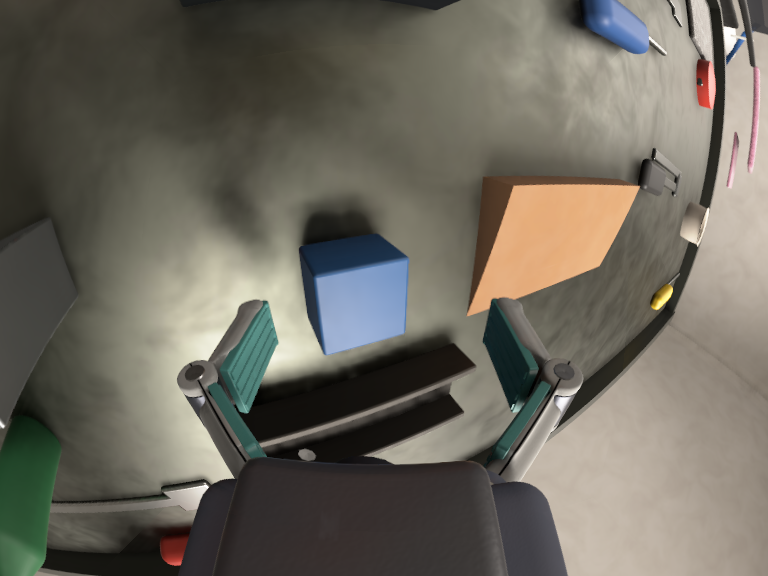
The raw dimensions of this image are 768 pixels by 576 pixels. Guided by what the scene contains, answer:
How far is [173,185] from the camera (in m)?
0.124

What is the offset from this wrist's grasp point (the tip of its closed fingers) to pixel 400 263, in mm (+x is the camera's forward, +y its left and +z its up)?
(20, -10, 27)

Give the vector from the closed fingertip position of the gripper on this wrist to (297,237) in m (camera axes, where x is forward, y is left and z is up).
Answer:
(0.031, 0.046, 0.043)

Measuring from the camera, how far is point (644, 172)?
0.285 meters

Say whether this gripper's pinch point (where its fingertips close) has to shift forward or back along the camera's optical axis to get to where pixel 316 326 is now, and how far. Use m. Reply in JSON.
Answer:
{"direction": "forward", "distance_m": 0.028}

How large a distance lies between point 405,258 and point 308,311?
0.223ft

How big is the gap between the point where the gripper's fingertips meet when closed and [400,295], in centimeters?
3.3

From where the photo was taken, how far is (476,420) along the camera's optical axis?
379mm

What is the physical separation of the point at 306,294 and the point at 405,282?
0.057 m

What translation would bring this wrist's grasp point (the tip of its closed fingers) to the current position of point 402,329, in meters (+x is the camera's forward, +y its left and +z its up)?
(0.042, -0.013, -0.009)

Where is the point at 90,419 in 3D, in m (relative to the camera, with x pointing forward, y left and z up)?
(0.147, 0.226, -0.101)

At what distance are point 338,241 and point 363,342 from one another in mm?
59

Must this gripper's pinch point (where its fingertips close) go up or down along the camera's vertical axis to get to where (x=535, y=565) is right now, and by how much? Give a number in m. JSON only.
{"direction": "down", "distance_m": 0.031}

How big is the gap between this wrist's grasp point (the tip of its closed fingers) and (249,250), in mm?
83

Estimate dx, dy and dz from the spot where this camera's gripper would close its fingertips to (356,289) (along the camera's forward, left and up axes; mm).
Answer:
(16, 11, 14)

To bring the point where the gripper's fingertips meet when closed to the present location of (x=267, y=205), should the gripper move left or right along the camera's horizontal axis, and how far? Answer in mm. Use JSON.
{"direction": "left", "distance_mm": 59}

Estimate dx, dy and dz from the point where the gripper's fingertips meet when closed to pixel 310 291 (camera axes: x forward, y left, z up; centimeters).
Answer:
(2.1, 3.6, 1.3)

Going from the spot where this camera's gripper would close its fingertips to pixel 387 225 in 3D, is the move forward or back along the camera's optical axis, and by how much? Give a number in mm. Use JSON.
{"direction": "forward", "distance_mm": 52}

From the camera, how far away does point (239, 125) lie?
4.94 inches

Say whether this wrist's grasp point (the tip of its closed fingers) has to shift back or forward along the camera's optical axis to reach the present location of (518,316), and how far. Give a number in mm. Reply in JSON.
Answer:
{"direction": "back", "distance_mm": 20}
